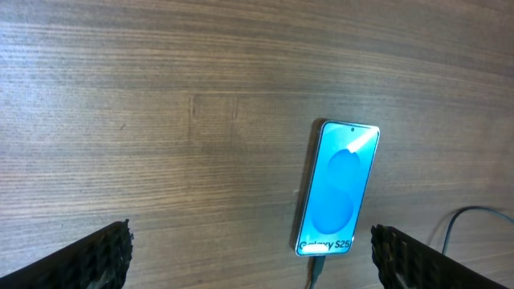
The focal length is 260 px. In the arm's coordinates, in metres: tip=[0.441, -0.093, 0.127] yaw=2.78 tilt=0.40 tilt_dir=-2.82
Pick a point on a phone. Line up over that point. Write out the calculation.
Phone: at (347, 140)
Going straight down, the gripper lands at: (205, 152)
Offset right in the image ~ 0.140 m
Offset up in the image ~ 0.006 m
Image right, in the arm's axes = (cos(yaw), sin(yaw)) = (cos(2.78), sin(2.78)) = (-0.935, 0.354)
Image up, in the arm's axes = (-sin(yaw), cos(yaw)) = (-0.354, -0.935)
Move = offset right * image right + offset up * image up = 0.140 * (-0.935, 0.354) + 0.006 * (-0.354, -0.935) = (-0.133, 0.044) m
Goal = tip + move = (0.441, -0.093) + (-0.133, 0.044) = (0.308, -0.049) m
Distance to move = sqrt((-0.133)**2 + 0.044**2) = 0.140 m
Already lined up (within 0.02 m)? 0.140 >= 0.02, so no
